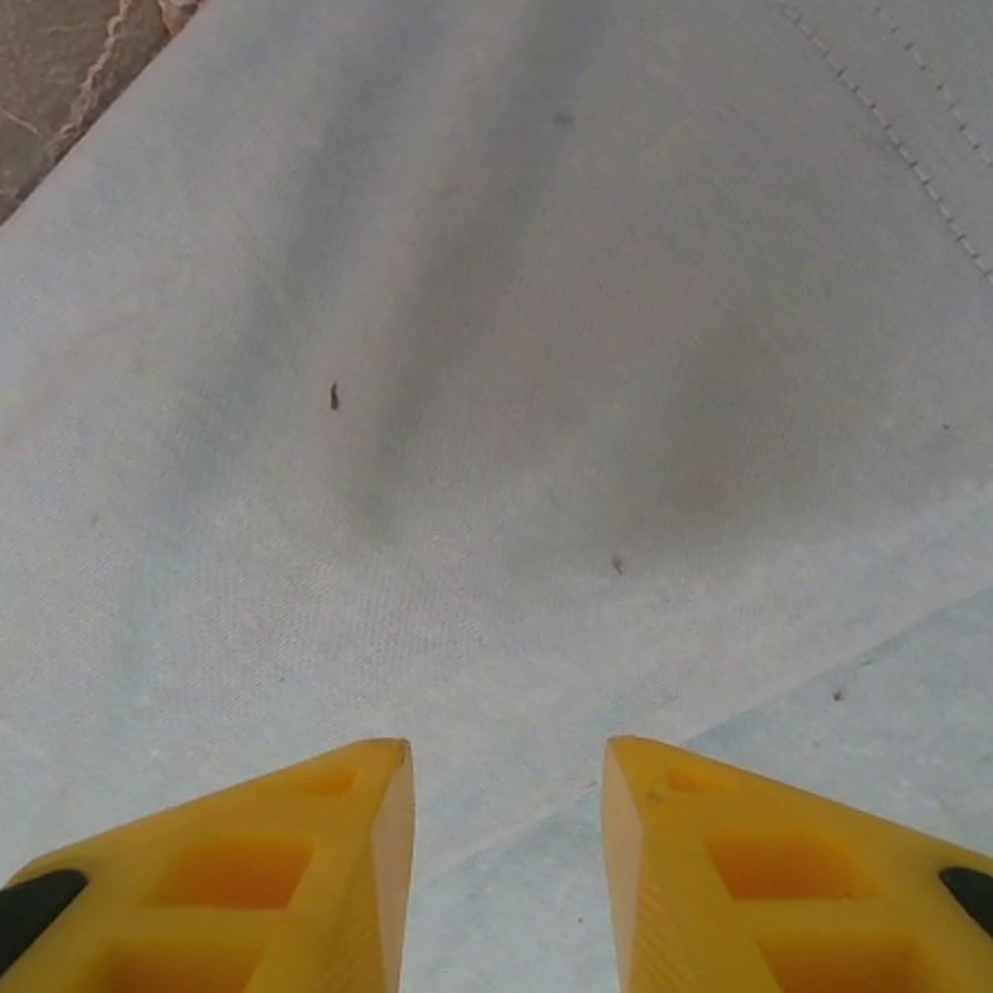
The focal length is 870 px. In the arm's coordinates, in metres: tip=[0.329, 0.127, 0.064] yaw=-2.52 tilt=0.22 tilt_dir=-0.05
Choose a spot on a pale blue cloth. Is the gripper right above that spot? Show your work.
Pale blue cloth: at (745, 261)
Spot straight below the gripper: (560, 579)
Error right in the picture ≈ 0.025 m
Error up in the picture ≈ 0.050 m
Picture right, in the arm's axes = (cos(yaw), sin(yaw)) = (cos(-2.52), sin(-2.52)) = (-0.813, -0.582)
Picture up, in the arm's axes = (-sin(yaw), cos(yaw)) = (0.582, -0.813)
Move = error right * picture right + error up * picture up = 0.025 * (-0.813, -0.582) + 0.050 * (0.582, -0.813) = (0.009, -0.055) m
Goal = tip + move = (0.329, 0.127) + (0.009, -0.055) = (0.338, 0.072) m
Length of the move = sqrt(0.009^2 + (-0.055)^2) = 0.056 m
Lined up (within 0.02 m)? 0.056 >= 0.02, so no
